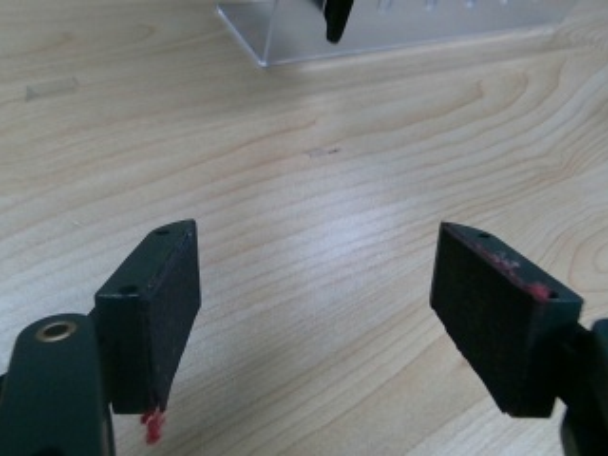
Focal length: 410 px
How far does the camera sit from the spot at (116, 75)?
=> I'd say 19.0 cm.
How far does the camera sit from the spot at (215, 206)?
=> I'd say 16.4 cm.
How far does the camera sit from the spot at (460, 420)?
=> I'd say 14.1 cm.
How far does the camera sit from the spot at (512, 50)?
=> I'd say 31.6 cm.
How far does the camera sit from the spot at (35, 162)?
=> I'd say 15.1 cm.
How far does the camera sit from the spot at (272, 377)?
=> I'd say 13.3 cm.
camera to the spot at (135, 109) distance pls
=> About 18.1 cm from the camera.
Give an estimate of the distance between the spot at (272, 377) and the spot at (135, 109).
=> 13.1 cm
